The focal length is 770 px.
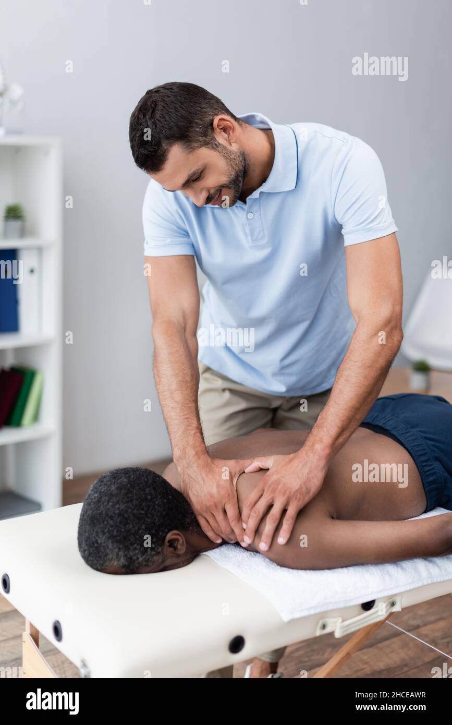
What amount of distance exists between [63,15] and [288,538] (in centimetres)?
237

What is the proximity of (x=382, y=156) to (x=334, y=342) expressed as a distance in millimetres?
2381

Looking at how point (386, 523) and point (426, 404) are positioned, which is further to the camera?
point (426, 404)

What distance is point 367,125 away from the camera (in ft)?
12.6

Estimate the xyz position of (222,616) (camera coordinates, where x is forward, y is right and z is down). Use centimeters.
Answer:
(117, -1, 38)

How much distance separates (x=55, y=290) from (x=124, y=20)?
3.71 ft

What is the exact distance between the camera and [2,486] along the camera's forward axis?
3.17 metres

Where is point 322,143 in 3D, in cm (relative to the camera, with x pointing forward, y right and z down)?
(165, 21, -47)

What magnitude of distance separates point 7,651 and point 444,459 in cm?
132

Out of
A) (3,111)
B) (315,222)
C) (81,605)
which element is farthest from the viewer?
(3,111)

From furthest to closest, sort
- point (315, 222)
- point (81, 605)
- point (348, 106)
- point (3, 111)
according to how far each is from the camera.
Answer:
1. point (348, 106)
2. point (3, 111)
3. point (315, 222)
4. point (81, 605)

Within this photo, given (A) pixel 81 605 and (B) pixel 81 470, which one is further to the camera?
(B) pixel 81 470

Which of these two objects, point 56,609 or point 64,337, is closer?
point 56,609

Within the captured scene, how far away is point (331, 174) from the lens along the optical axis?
5.33 ft

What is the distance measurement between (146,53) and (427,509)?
2.32 metres

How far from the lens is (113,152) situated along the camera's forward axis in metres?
3.12

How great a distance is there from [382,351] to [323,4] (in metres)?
2.64

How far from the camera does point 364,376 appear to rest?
1459 millimetres

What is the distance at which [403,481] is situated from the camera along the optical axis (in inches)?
59.4

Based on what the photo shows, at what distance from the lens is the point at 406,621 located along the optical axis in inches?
92.4

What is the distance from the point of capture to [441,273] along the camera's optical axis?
419cm

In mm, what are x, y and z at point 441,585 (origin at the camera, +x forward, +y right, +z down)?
(1393, 389, 403)

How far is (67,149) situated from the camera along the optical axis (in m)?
3.02
